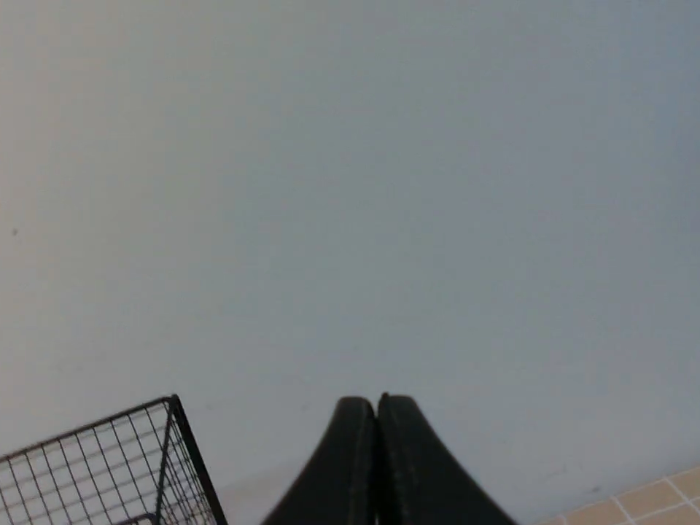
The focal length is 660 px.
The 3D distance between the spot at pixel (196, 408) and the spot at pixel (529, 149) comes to 37 cm.
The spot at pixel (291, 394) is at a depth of 60 cm.
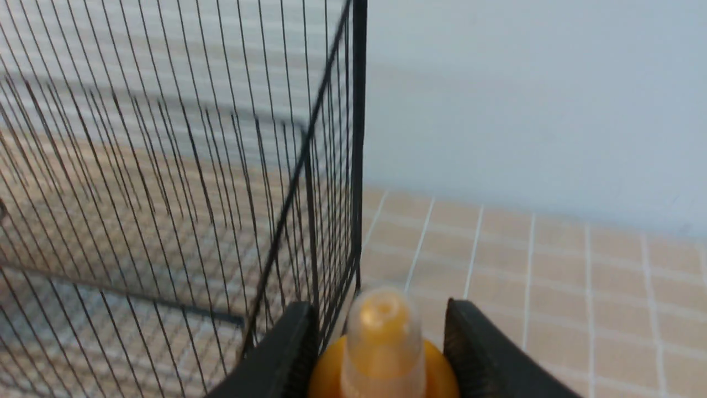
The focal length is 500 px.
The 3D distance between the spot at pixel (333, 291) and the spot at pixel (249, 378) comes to 28 cm.
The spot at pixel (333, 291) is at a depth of 37 cm.
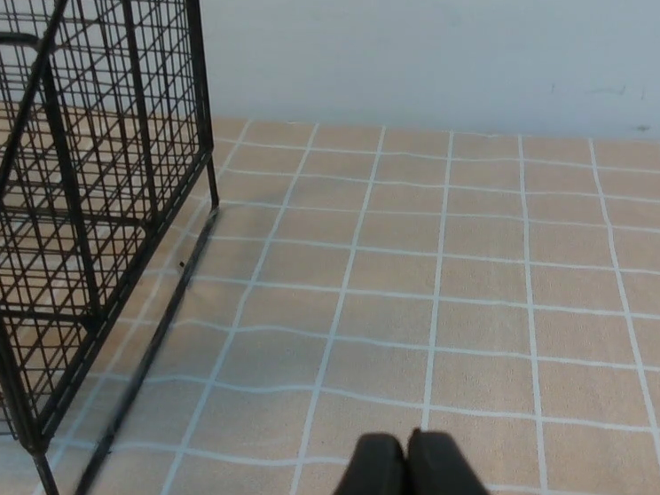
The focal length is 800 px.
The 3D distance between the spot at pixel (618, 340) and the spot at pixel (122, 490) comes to 24 cm.
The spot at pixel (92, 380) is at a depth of 38 cm.
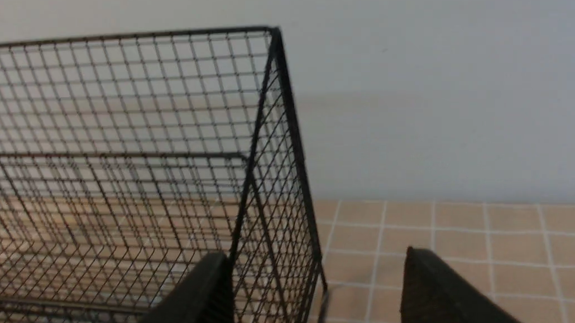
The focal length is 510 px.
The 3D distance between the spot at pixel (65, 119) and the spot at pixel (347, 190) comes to 33 cm.
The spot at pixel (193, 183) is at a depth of 60 cm.
